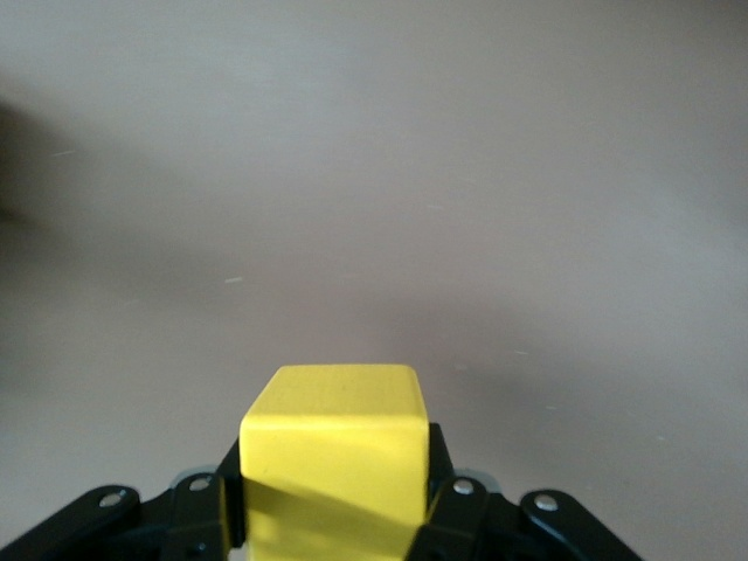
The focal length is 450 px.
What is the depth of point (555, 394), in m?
0.407
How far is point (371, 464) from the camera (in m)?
0.119
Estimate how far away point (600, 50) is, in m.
0.353
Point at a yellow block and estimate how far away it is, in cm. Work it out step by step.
Position in the image: (333, 437)
Endpoints: (241, 462), (427, 462)
Apparent size = 427 - 241 = 186 px
Actual size: about 4.9 cm
Distance = focal length * actual size / apparent size = 450 * 4.9 / 186 = 11.9 cm
